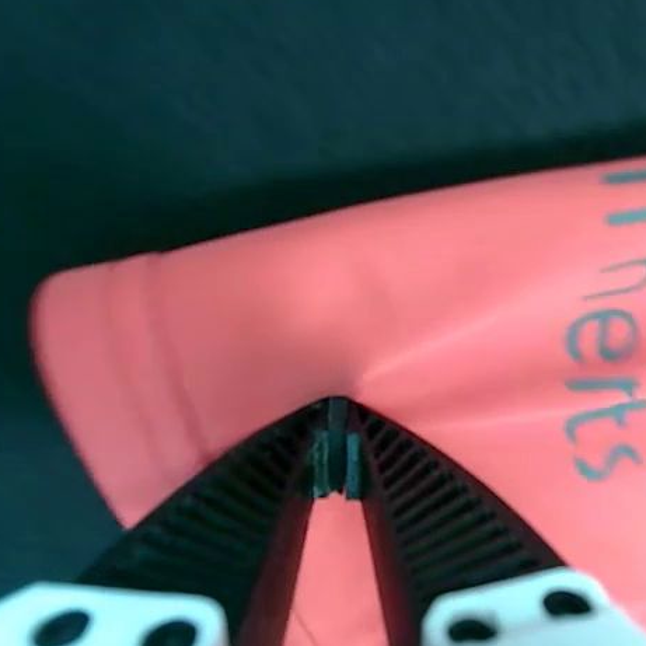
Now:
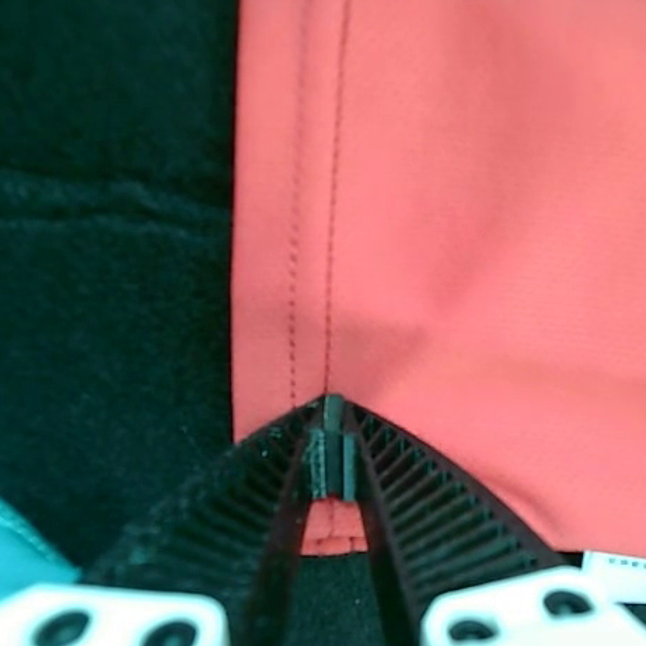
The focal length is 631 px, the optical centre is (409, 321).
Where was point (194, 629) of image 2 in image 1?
on the gripper
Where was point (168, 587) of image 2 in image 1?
on the gripper
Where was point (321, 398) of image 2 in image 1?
moved
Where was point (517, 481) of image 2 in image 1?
out of view
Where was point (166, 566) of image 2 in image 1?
on the gripper
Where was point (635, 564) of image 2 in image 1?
out of view
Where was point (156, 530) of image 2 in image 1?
on the gripper
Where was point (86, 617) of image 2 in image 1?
on the gripper
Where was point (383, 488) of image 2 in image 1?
on the gripper
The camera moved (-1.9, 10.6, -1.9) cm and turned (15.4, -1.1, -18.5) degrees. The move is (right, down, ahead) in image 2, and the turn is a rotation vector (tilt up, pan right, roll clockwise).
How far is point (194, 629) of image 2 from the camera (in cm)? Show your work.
Match in image 1: it moves with the camera, so can't triangulate
Depth by eye ~ 7.2 cm
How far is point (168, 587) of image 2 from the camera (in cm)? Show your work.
Match in image 1: it moves with the camera, so can't triangulate
Depth by eye ~ 8.0 cm
